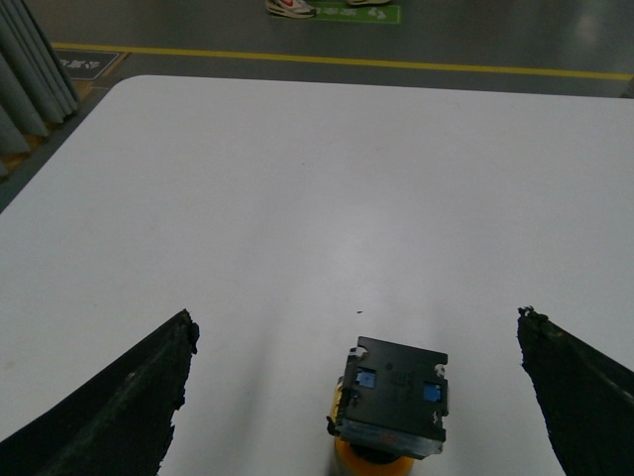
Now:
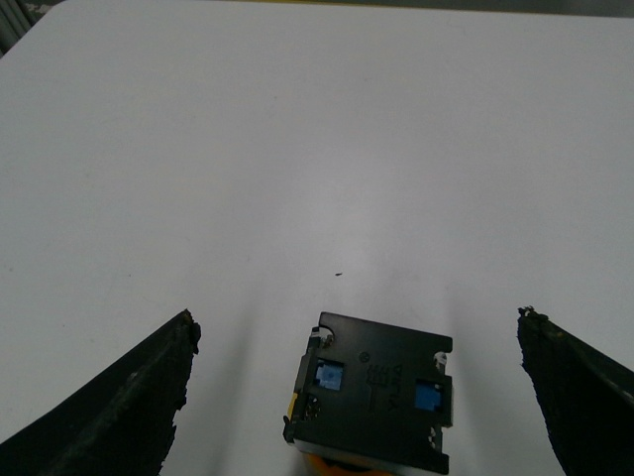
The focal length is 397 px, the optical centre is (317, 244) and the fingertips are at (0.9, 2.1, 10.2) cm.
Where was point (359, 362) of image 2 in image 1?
[385, 369]
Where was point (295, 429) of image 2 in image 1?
[344, 413]
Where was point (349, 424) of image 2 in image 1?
[380, 410]
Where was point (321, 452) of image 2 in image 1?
[359, 434]
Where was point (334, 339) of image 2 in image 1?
[368, 355]
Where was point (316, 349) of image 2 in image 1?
[356, 362]
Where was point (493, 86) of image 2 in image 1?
[483, 153]
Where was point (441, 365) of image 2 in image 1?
[440, 373]
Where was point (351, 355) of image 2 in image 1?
[380, 365]
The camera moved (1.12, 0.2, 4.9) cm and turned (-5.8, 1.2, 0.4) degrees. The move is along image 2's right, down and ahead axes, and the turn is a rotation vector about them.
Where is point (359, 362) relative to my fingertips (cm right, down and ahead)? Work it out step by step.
In image 1: (385, 369)
Lens distortion: small
Without the rotation = (385, 369) rotated by (5.8, -1.2, -0.4) degrees = (376, 325)
Parallax in y = 325 - 362 = -37 px
Pixels from centre = 325 - 244 = 81 px
Depth = (focal length * move down - pixels from centre * move ahead) / parallax = (397 * 0.2 - 81 * 4.9) / (-37) = (79.4 - 396.9) / (-37) = -317.5 / (-37) = 8.6 cm
Right of the camera = (x - centre x) * depth / focal length = (359 - 317) * 8.6 / 397 = 0.9 cm
Down from the camera = (y - centre y) * depth / focal length = (362 - 244) * 8.6 / 397 = 2.6 cm
Offset = (right, down, depth) - fingertips = (0.9, 2.6, 8.6) - (0.9, 2.1, 10.2) = (0.0, 0.5, -1.6) cm
Is that point where the fingertips would close? yes
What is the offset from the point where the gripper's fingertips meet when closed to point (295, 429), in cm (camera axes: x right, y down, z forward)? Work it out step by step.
In image 1: (344, 413)
Lens distortion: small
Without the rotation = (344, 413) rotated by (5.8, -1.2, -0.4) degrees = (336, 367)
Parallax in y = 367 - 429 = -62 px
Pixels from centre = 367 - 244 = 123 px
Depth = (focal length * move down - pixels from centre * move ahead) / parallax = (397 * 0.2 - 123 * 4.9) / (-62) = (79.4 - 602.7) / (-62) = -523.3 / (-62) = 8.4 cm
Right of the camera = (x - centre x) * depth / focal length = (295 - 317) * 8.4 / 397 = -0.5 cm
Down from the camera = (y - centre y) * depth / focal length = (429 - 244) * 8.4 / 397 = 3.9 cm
Offset = (right, down, depth) - fingertips = (-0.5, 3.9, 8.4) - (0.9, 2.1, 10.2) = (-1.4, 1.8, -1.8) cm
Is that point where the fingertips would close? yes
